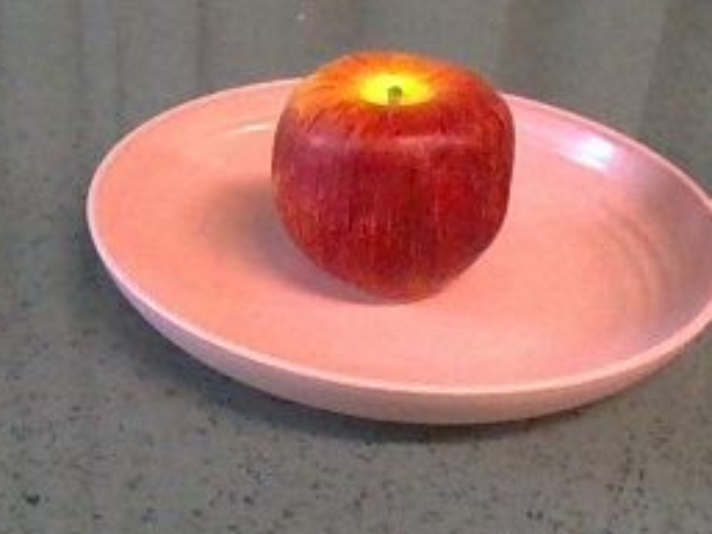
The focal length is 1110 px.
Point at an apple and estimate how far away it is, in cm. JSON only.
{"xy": [392, 175], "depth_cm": 30.0}
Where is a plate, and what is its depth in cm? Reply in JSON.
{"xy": [594, 294], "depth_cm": 34.0}
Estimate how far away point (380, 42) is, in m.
0.557
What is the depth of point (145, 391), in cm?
30.2
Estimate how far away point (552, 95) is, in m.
0.501
